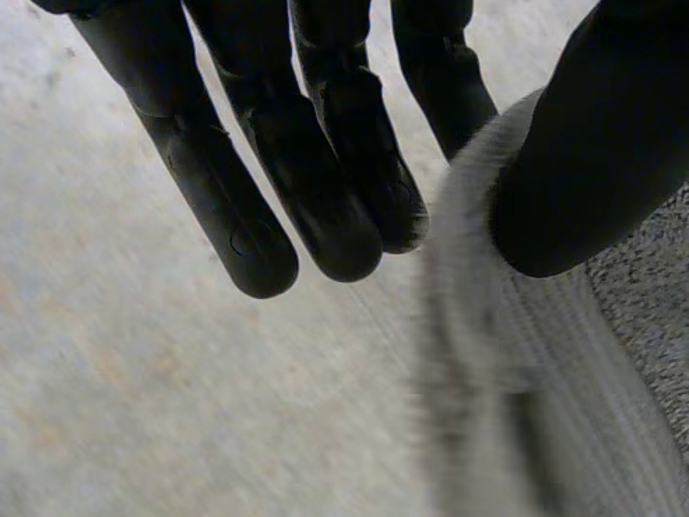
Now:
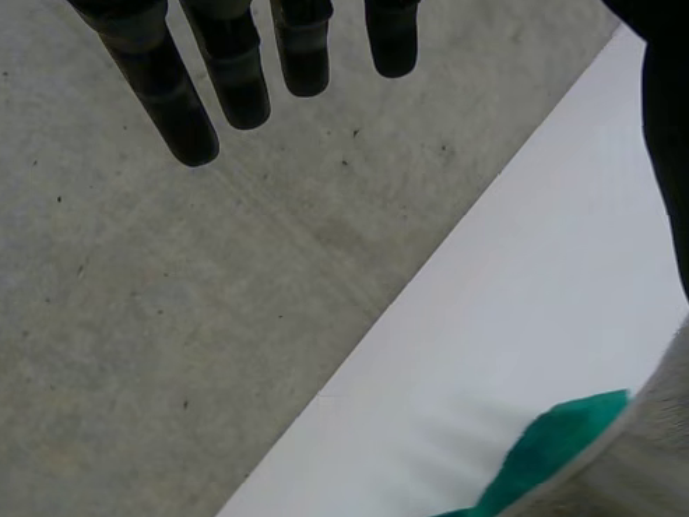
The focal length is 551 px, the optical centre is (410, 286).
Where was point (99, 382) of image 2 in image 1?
[287, 513]
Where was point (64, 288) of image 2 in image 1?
[280, 435]
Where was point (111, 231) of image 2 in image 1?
[320, 396]
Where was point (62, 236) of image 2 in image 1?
[287, 396]
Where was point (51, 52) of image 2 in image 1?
[309, 264]
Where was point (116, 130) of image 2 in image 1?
[339, 322]
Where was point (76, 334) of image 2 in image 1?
[279, 472]
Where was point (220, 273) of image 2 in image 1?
[388, 440]
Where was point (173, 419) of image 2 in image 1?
out of view
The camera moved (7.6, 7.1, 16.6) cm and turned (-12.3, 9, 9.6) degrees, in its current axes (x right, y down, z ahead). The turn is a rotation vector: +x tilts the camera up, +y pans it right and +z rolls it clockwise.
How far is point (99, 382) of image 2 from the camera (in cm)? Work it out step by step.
Same point in image 1: (287, 513)
Lens distortion: small
With the camera's turn undone = (287, 513) rotated by (12.3, -9, -9.6) degrees = (234, 414)
Parallax in x = 234 − 99 = 135 px
Pixels from centre = 234 − 410 = -176 px
Depth = (focal length × move right − pixels from centre × move ahead) ÷ parallax = (551 × 7.6 − (-176) × 16.6) ÷ 135 = (4187.6 − (-2921.6)) ÷ 135 = 7109.2 ÷ 135 = 52.7 cm
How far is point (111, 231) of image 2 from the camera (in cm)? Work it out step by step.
Same point in image 1: (320, 396)
Lens distortion: small
With the camera's turn undone = (320, 396) rotated by (12.3, -9, -9.6) degrees = (242, 299)
Parallax in x = 242 − 111 = 131 px
Pixels from centre = 242 − 410 = -168 px
Depth = (focal length × move right − pixels from centre × move ahead) ÷ parallax = (551 × 7.6 − (-168) × 16.6) ÷ 131 = (4187.6 − (-2788.8)) ÷ 131 = 6976.4 ÷ 131 = 53.3 cm
